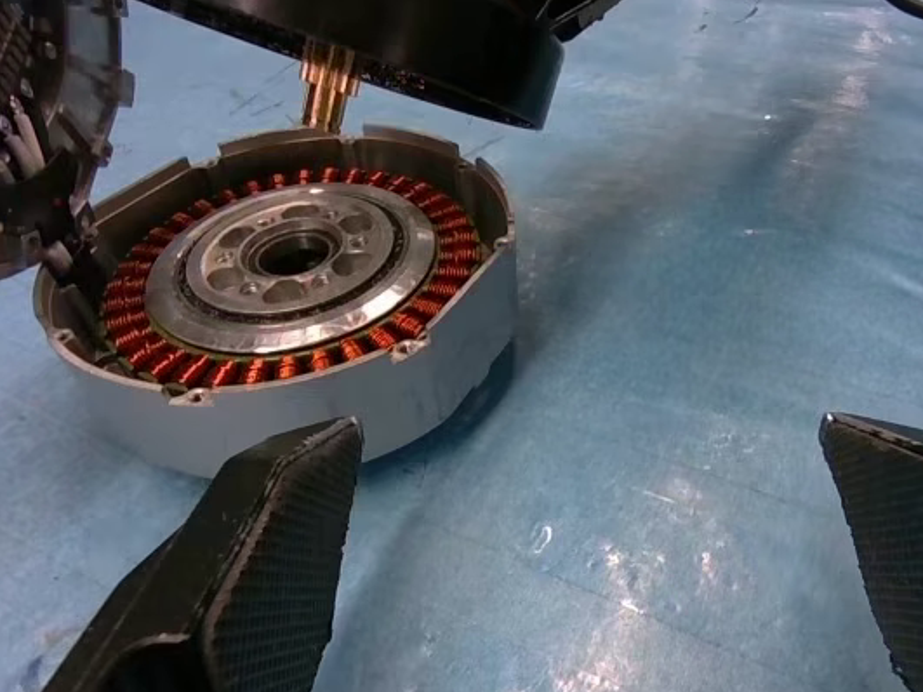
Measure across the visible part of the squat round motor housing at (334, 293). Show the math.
True span ≈ 8.9 cm
Opposite edges: (44, 325), (516, 273)
Apparent span = √((516 − 44)² + (325 − 273)²) = 475 px
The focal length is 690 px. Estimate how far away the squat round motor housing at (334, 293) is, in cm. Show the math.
Distance = focal length × true span / apparent span = 690 × 8.9 / 475 = 12.9 cm
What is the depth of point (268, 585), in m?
0.069
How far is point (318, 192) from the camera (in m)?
0.159
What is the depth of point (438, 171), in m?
0.159
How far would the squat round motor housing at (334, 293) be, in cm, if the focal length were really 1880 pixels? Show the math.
Distance = focal length × true span / apparent span = 1880 × 8.9 / 475 = 35.2 cm
